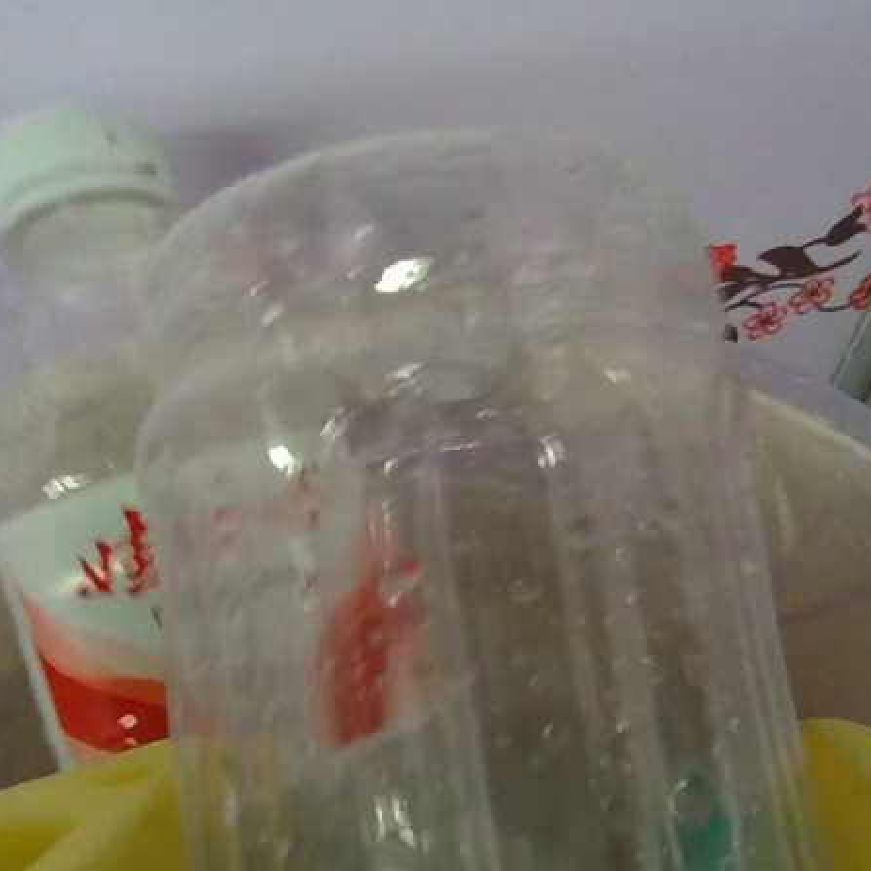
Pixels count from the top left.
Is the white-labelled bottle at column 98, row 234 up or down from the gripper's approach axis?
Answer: up
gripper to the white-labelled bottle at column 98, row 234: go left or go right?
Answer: left
